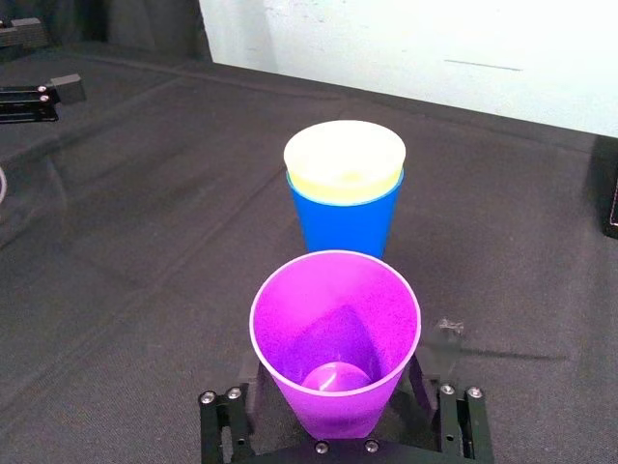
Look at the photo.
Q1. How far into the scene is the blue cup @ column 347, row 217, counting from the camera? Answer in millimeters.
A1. 192mm.

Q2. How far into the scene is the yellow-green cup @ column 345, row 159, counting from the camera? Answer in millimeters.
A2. 202mm.

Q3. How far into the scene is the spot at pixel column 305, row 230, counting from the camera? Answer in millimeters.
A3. 221mm.

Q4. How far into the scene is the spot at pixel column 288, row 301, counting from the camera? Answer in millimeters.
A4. 169mm.

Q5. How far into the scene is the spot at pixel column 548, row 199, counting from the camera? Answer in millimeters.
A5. 303mm.

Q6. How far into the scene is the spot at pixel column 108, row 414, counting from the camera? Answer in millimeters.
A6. 204mm.

